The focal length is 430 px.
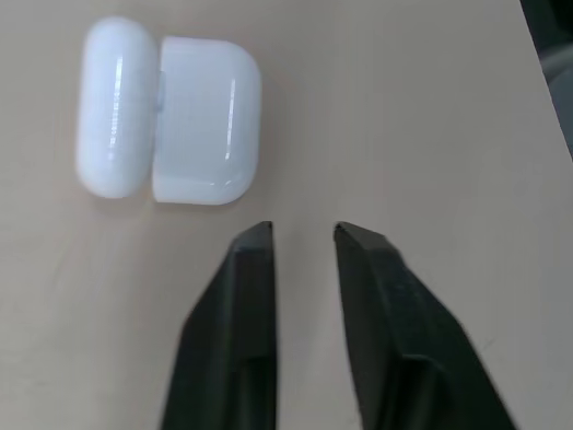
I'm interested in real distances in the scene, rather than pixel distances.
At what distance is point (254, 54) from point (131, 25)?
41 mm

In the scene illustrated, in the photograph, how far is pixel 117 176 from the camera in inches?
4.56

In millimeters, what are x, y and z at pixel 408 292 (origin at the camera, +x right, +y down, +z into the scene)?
(20, 13, 72)

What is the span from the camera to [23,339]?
0.132 metres

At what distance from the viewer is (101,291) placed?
13.5 centimetres

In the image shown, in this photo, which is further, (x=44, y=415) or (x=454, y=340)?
(x=44, y=415)

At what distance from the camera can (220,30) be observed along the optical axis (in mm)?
141

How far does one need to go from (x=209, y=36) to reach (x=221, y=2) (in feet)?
0.040

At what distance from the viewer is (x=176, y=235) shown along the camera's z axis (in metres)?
0.138

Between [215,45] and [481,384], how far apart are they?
10.8cm

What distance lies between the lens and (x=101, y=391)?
13.5cm

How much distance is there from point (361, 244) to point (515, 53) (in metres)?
0.119

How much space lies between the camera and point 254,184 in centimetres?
14.0

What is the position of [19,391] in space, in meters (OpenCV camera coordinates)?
(-0.086, 0.057, 0.132)

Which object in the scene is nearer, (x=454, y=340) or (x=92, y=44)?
(x=454, y=340)

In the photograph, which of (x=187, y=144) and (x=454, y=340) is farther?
(x=187, y=144)

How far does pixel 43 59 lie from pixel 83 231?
5.8cm

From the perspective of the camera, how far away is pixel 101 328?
135 mm

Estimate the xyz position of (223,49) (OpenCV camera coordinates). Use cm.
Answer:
(-1.8, -4.8, 12.5)

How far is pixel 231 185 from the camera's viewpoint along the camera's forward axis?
12.5cm

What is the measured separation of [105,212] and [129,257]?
0.054ft
